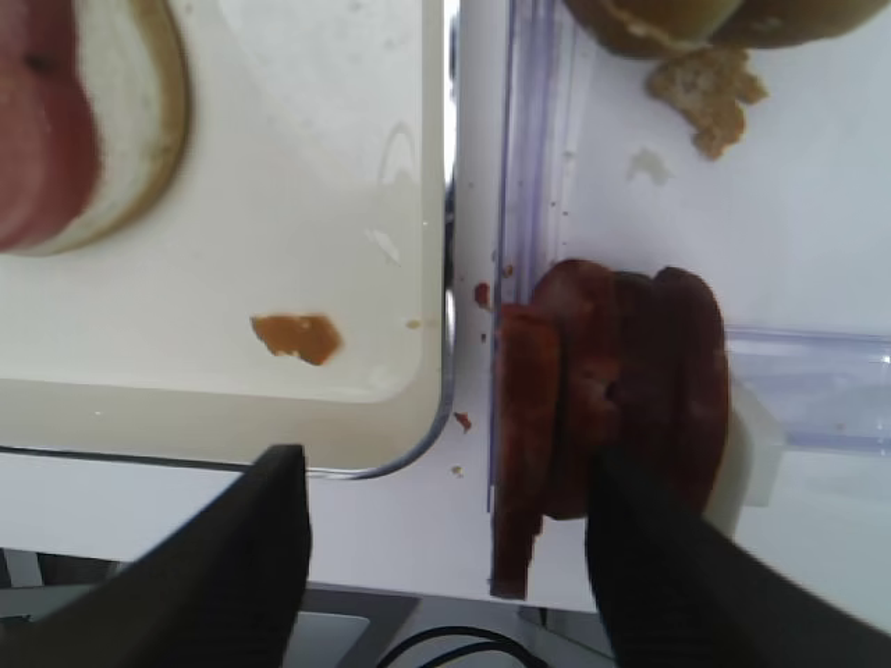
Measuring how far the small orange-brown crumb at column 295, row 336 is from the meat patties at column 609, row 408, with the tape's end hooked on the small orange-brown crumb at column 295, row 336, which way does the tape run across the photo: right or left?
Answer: right
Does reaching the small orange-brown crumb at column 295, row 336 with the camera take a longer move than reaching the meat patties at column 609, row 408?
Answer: yes
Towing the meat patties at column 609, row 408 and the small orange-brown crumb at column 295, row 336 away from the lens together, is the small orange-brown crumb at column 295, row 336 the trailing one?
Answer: no
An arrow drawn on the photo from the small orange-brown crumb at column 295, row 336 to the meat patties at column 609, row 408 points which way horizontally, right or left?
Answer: right
